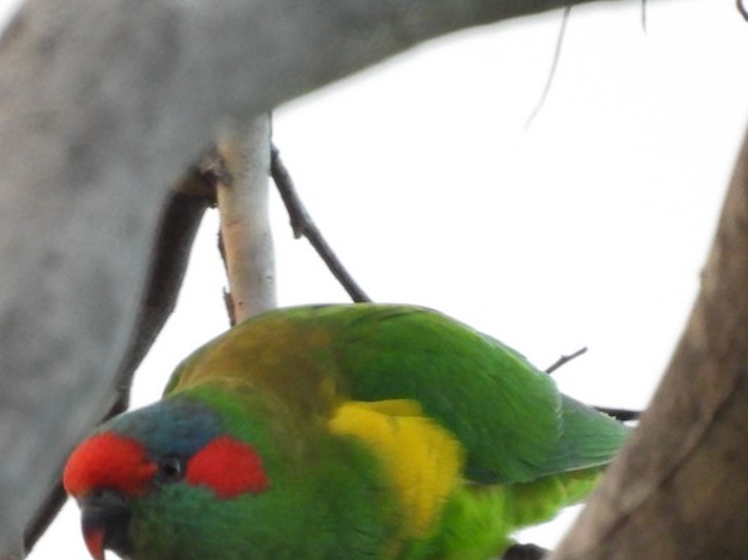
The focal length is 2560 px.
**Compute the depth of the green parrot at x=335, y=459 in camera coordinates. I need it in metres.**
0.723

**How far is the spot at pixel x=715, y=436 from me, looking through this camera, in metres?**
0.351

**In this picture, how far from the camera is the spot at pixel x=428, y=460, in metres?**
0.740

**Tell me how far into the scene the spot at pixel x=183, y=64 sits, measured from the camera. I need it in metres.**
0.303

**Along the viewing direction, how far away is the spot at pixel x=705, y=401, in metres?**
0.351

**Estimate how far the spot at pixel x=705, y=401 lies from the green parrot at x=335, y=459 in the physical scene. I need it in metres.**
0.374

